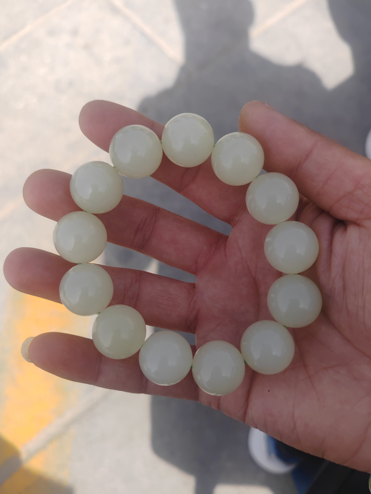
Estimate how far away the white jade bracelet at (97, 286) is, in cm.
13.9
